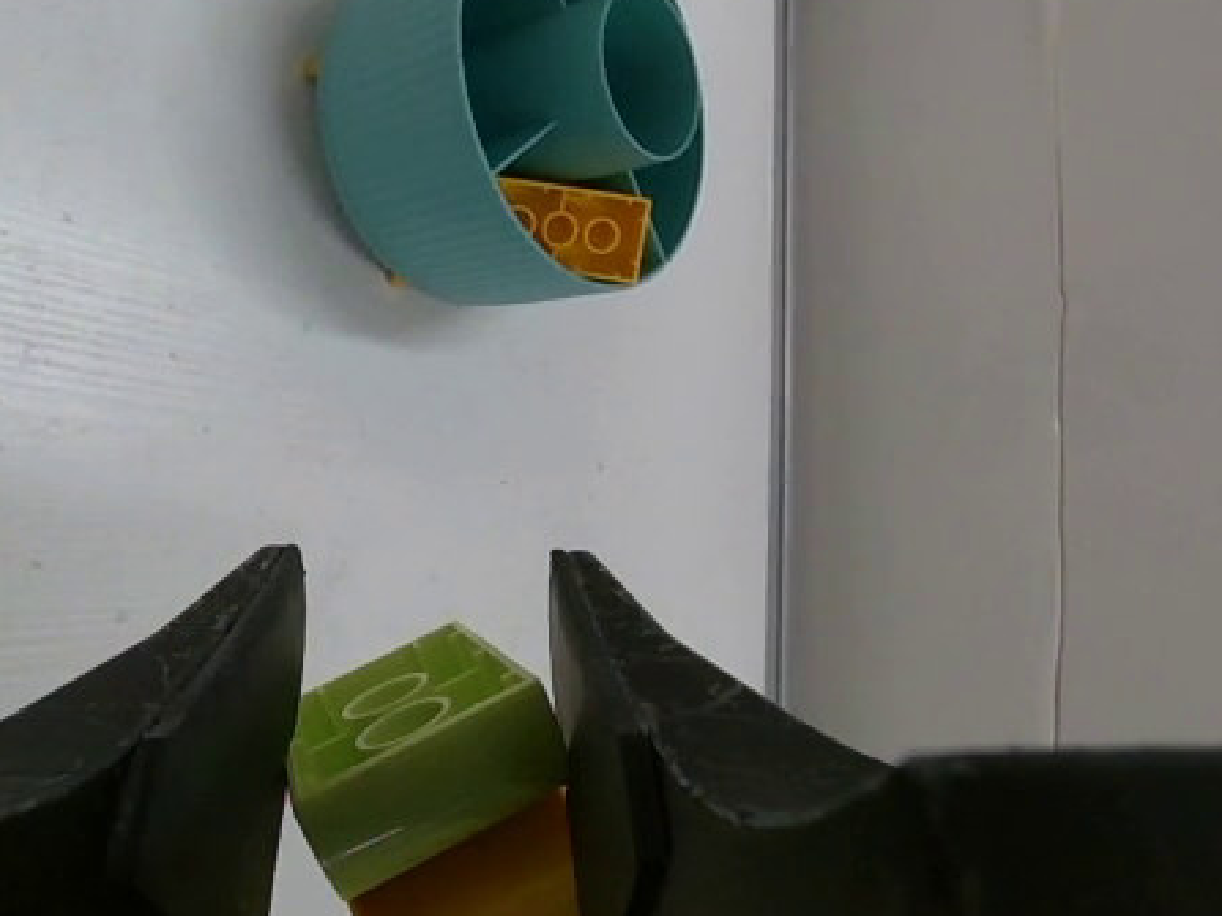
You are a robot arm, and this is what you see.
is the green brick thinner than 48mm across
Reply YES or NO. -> YES.
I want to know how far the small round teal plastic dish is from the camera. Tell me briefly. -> Around 385mm.
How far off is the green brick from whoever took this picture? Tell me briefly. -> 125mm, roughly.
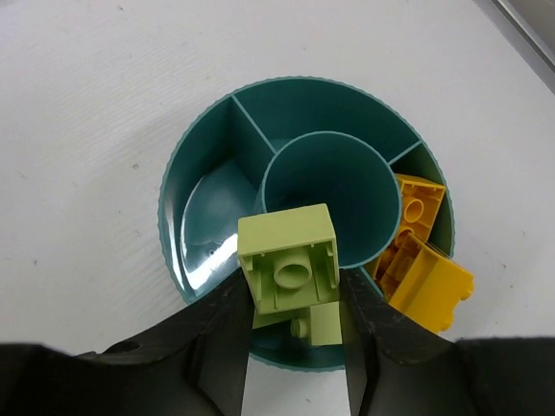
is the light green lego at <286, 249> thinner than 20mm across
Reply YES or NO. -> NO.
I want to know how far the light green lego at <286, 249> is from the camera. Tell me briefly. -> Around 130mm.
